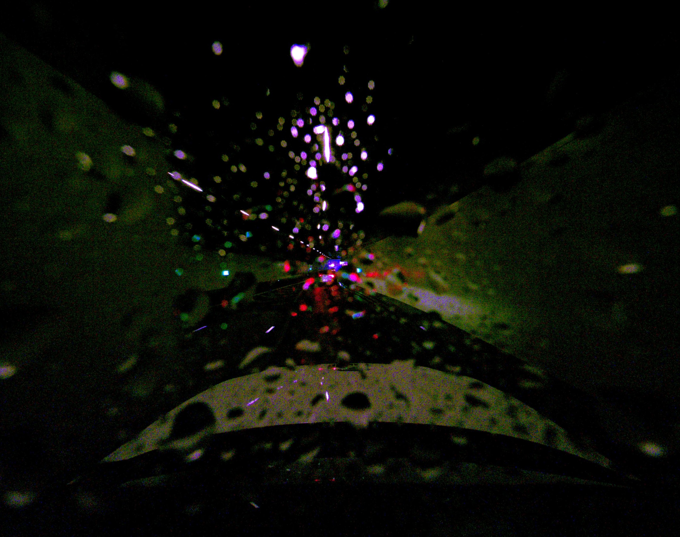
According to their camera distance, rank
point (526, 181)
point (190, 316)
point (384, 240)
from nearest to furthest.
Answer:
point (190, 316), point (526, 181), point (384, 240)

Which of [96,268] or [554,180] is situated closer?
[96,268]

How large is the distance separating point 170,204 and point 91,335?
64.4 inches

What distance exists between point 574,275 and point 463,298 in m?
2.87

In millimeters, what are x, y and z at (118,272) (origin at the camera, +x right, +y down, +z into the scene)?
(-2094, 48, 2353)

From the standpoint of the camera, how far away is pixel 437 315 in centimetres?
736

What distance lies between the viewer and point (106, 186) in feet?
7.56

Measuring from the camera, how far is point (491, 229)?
468cm

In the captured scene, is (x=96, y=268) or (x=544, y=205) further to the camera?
(x=544, y=205)

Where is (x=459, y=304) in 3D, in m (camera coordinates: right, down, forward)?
(2.74, 0.89, 6.06)

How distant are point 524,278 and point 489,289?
3.09 ft

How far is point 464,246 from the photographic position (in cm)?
574

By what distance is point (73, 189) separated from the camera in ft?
6.62

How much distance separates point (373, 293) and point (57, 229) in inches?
556

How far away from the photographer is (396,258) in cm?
1150

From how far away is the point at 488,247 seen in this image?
189 inches

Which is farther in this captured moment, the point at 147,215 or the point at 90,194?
the point at 147,215

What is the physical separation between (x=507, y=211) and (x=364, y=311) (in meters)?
5.84

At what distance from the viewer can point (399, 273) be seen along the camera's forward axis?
36.5 ft

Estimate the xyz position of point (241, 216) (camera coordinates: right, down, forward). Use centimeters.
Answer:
(-632, -307, 1556)

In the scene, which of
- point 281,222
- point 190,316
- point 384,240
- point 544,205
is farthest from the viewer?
point 281,222

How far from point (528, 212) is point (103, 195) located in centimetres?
504

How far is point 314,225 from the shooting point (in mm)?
20099
